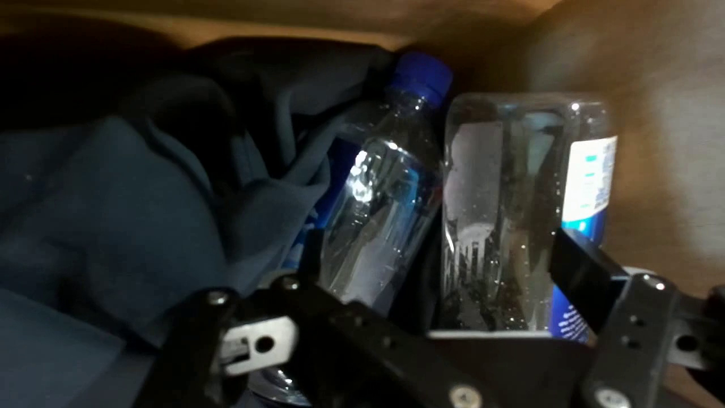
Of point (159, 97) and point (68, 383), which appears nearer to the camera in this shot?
point (68, 383)

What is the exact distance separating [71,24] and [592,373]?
17.7cm

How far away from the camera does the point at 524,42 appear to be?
21.2 centimetres

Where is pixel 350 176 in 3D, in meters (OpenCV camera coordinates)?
(-0.006, -0.012, 0.176)

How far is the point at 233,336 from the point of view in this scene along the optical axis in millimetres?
103

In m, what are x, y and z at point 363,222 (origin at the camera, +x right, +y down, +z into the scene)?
(-0.001, 0.008, 0.177)

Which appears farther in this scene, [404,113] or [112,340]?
[404,113]

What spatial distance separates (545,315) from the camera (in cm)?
16.2

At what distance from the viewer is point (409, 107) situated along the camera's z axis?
199 millimetres

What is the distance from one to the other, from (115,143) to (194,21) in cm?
5.9

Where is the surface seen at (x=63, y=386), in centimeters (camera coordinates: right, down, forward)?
(-7.8, 4.7, 10.8)

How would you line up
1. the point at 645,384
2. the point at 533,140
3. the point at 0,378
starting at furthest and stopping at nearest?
the point at 533,140, the point at 0,378, the point at 645,384

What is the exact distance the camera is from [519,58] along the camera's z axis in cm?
21.6

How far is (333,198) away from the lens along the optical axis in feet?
0.564

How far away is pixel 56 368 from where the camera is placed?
0.352 ft

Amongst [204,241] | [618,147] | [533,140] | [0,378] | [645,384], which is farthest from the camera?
[618,147]

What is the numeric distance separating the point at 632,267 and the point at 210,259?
0.175 meters

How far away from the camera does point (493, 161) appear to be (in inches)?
6.36

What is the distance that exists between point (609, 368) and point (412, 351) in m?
0.036

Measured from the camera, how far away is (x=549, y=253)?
15.9 centimetres

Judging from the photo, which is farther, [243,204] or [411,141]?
[411,141]

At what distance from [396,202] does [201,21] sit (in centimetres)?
10.3

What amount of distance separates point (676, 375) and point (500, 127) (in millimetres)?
132
